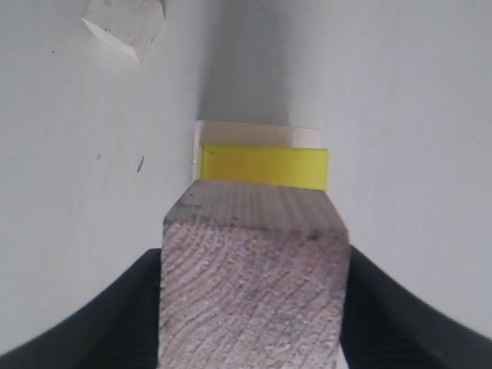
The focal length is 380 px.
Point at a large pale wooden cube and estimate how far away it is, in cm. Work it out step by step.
Location: (127, 24)
Edges: (90, 29), (159, 29)
Apparent size = 159 - 90 = 69 px
Real size ≈ 5.0 cm
Distance = focal length × real size / apparent size = 380 × 5.0 / 69 = 27.5 cm
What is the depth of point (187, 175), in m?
0.31
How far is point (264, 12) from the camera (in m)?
0.32
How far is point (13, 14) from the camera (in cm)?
29.2
